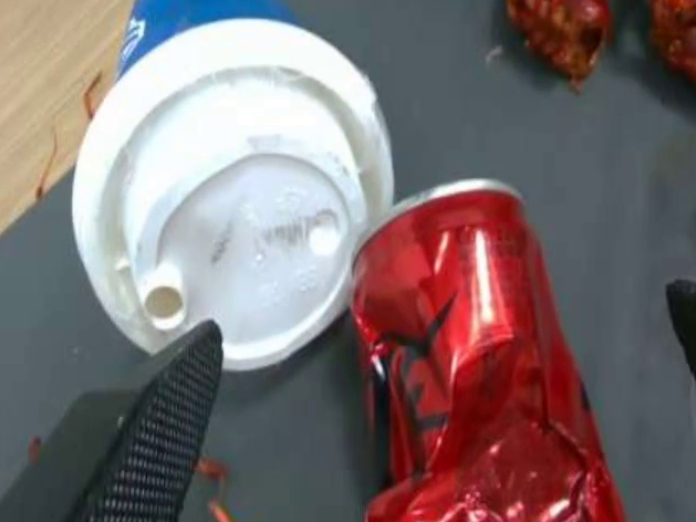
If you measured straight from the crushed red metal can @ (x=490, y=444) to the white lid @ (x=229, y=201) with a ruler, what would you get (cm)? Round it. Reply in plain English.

It comes to 8 centimetres.

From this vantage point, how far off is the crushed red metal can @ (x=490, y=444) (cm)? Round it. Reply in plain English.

Maybe 13 centimetres.

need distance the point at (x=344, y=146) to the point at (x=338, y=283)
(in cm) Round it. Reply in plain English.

Roughly 4 centimetres in a straight line.

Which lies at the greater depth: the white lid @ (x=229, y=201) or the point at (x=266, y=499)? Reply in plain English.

The point at (x=266, y=499), I'd say.

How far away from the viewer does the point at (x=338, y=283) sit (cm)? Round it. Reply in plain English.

The camera is 17 centimetres from the point at (x=338, y=283).

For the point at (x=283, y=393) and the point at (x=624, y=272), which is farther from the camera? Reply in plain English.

the point at (x=283, y=393)

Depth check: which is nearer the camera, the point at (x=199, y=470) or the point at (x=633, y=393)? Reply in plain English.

It looks like the point at (x=633, y=393) is nearer.

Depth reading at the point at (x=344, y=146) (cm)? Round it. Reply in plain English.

I'd say 16 centimetres.

